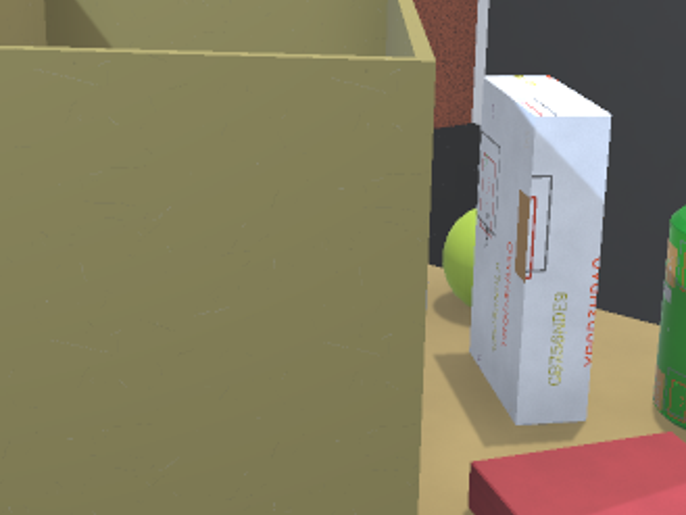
The range from the camera to the spot at pixel column 499, row 320 is 68.0 centimeters.
The range from the camera to the spot at pixel column 165, row 36 is 71.3 centimeters.
The range from the camera to the box at pixel column 609, row 511 is 52.8 centimeters.
The range from the camera to the spot at pixel column 595, row 461 is 57.0 centimeters.
The range from the camera to the spot at pixel column 190, row 420 is 46.4 centimeters.
The range from the camera to the spot at pixel column 17, row 463 is 47.0 centimeters.
From the viewpoint of this photo, the spot at pixel column 415, row 132 is 43.0 centimeters away.
